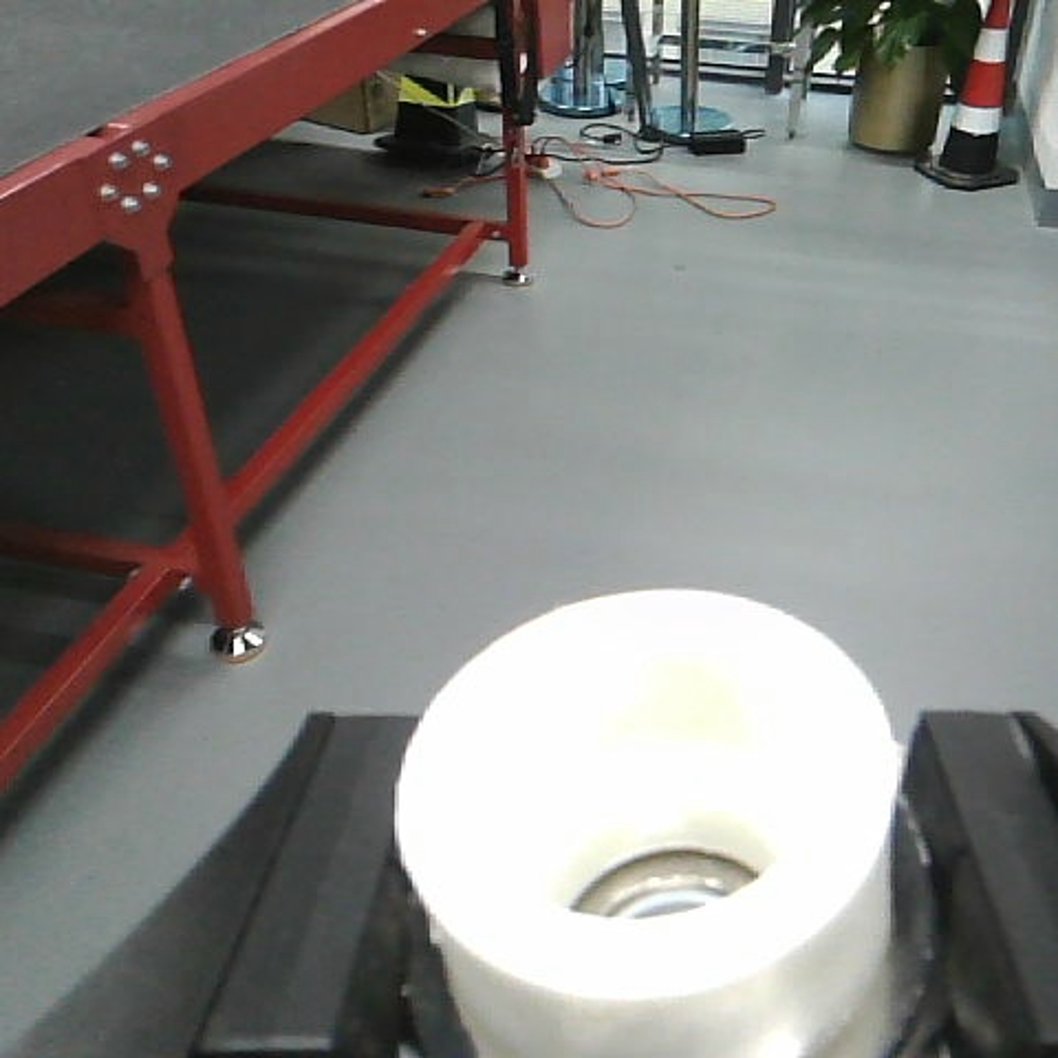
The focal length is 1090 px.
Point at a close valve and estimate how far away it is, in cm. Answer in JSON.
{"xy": [646, 816], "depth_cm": 11.8}
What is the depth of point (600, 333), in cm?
246.7
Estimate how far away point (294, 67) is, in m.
1.511
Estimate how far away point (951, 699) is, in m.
1.612
